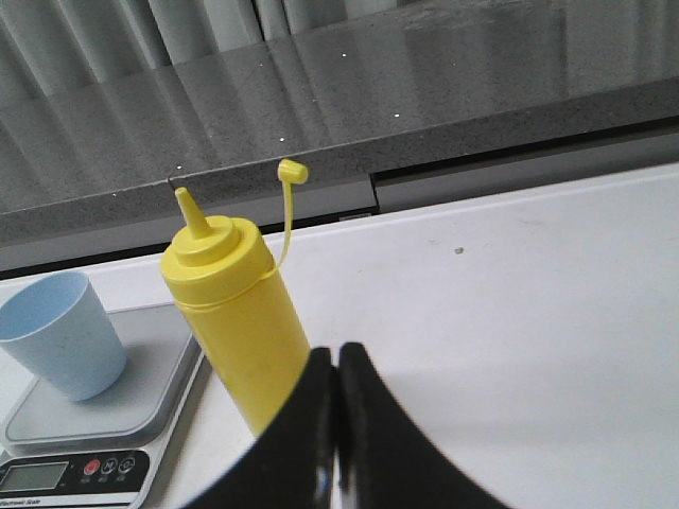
- The seasoning bottle @ <236, 306> vs the spot at pixel <19, 22>, which is nearer the lens?
(A) the spot at pixel <19, 22>
(B) the seasoning bottle @ <236, 306>
- B
- Please report the distance between the lens and the spot at pixel <34, 58>.
(A) 4483 millimetres
(B) 1191 millimetres
(C) 2311 millimetres
(D) 8698 millimetres
- B
- Please report the distance between the lens and the spot at pixel <366, 151>.
(A) 952 millimetres
(B) 184 millimetres
(C) 318 millimetres
(D) 550 millimetres
- D
- I'm trying to figure out if the spot at pixel <555, 265> or the spot at pixel <512, 361> is closer to the camera. Which?
(A) the spot at pixel <555, 265>
(B) the spot at pixel <512, 361>
- B
- Tell me how far into the scene the spot at pixel <22, 60> sits, measured from the camera.
(A) 1220 millimetres
(B) 772 millimetres
- A
- I'd like to know the distance between the seasoning bottle @ <236, 306> and the spot at pixel <366, 151>.
(A) 298 millimetres
(B) 446 millimetres
- A
- Give an estimate of the distance between the spot at pixel <22, 60> and the spot at pixel <350, 376>.
(A) 2997 millimetres
(B) 1412 millimetres
- B
- What's the camera depth reading for the spot at pixel <350, 376>?
(A) 159 millimetres
(B) 96 millimetres
(C) 437 millimetres
(D) 264 millimetres
- B
